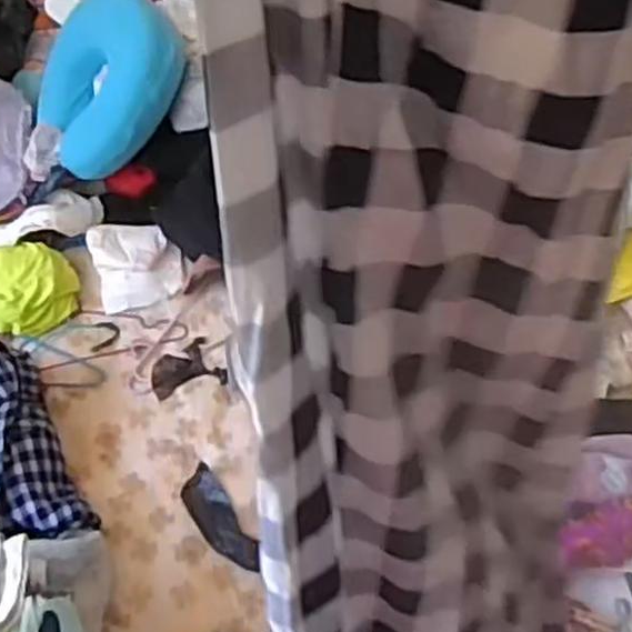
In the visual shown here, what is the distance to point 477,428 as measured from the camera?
38.1 centimetres

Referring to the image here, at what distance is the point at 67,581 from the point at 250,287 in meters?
0.766

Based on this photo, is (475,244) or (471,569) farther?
(471,569)

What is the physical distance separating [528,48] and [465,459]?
0.202 metres

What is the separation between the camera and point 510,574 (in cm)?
43.6

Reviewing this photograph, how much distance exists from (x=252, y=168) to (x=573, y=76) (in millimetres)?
94

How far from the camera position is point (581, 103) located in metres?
0.254

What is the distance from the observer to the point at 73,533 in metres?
0.968

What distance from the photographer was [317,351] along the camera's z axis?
0.299 m

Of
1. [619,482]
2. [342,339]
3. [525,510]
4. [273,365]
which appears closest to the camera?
[273,365]

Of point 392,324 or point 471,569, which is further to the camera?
point 471,569

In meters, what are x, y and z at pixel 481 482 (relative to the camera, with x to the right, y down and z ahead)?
(0.073, 0.074, 0.398)

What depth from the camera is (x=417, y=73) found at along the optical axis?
0.856 ft

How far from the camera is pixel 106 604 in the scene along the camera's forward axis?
94.6 cm

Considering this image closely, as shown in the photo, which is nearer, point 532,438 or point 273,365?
point 273,365

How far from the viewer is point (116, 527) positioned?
1021mm

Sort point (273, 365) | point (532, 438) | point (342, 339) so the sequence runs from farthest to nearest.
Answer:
point (532, 438) → point (342, 339) → point (273, 365)

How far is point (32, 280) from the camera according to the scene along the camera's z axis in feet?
3.974

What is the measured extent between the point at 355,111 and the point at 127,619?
0.833 metres

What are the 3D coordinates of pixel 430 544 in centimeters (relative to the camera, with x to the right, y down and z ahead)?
(4.7, 9.5, 37.4)

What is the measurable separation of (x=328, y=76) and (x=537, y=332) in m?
0.146

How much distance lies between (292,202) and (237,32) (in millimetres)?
69

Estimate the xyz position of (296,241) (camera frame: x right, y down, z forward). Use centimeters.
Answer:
(-0.6, -2.4, 27.4)
